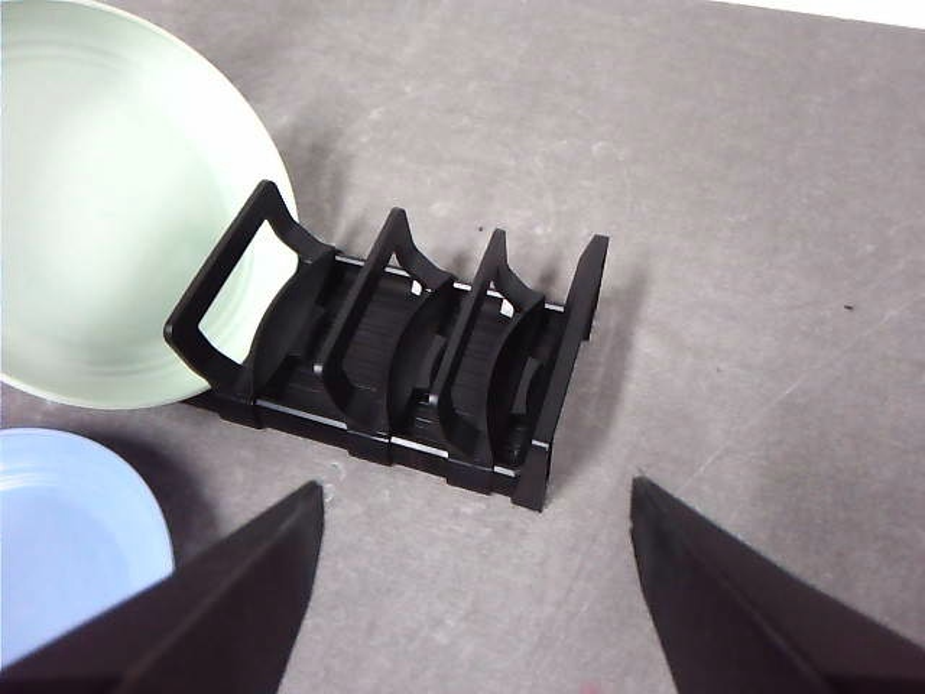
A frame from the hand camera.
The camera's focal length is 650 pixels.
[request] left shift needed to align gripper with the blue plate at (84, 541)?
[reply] yes
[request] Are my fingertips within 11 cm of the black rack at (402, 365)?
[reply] no
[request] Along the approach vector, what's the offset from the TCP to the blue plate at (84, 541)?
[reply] about 16.5 cm
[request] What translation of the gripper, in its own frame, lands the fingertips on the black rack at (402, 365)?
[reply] left 3.9 cm; down 6.4 cm; forward 21.8 cm
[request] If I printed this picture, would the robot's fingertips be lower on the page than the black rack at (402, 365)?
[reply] yes
